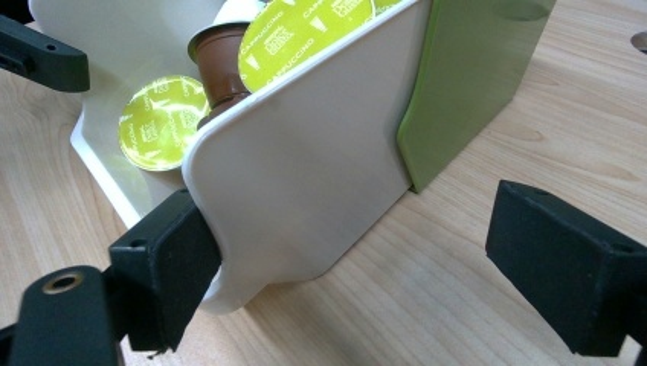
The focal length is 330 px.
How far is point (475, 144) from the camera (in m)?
0.213
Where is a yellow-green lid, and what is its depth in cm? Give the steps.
Pixel: (165, 110)
Edges: (137, 165), (184, 76)
Size in pixels = sqrt((184 - 137)^2 + (165 - 76)^2) = 101 px
Physical size: about 5.1 cm
Distance = focal length * physical size / size in pixels = 330 * 5.1 / 101 = 16.7 cm
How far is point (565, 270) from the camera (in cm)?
7.0
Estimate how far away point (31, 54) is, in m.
0.137
